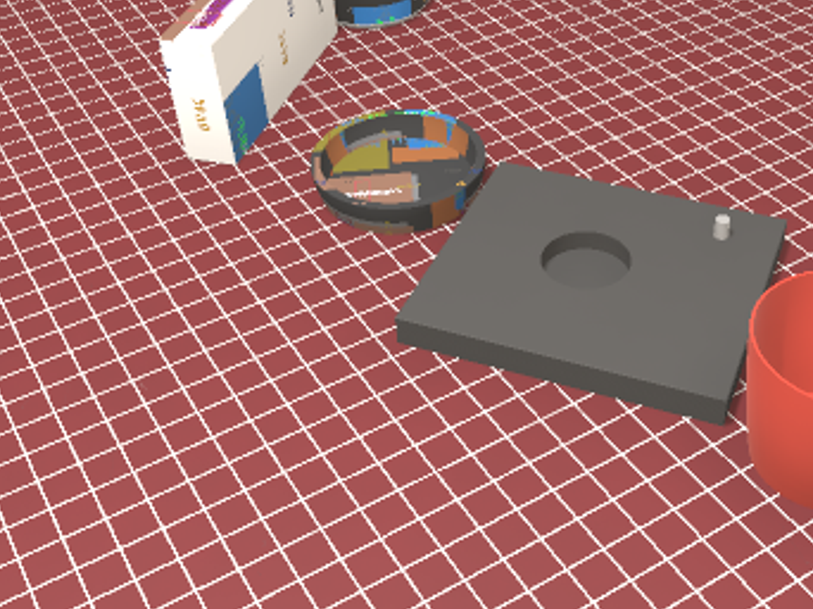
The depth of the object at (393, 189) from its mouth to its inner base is 0.014 m.
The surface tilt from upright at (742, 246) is 90°.
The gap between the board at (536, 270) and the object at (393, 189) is 0.004 m.
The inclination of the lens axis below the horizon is 41°.
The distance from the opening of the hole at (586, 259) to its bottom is 0.010 m.
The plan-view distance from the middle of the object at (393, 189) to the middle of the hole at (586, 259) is 0.123 m.
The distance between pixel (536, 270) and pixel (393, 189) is 0.107 m.
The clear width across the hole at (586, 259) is 0.042 m.
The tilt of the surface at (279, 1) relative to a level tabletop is 90°.
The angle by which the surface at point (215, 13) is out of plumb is 90°.
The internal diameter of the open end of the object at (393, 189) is 0.080 m.
